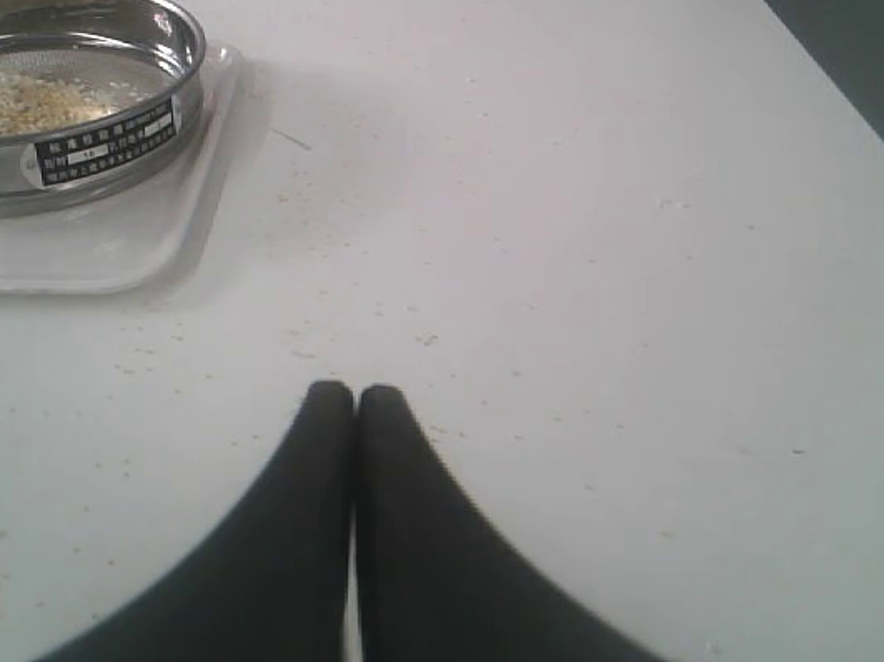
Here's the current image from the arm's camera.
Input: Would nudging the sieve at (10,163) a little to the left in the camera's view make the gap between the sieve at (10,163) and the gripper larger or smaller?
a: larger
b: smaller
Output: a: larger
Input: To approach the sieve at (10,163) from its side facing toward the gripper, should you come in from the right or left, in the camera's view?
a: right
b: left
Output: a: right
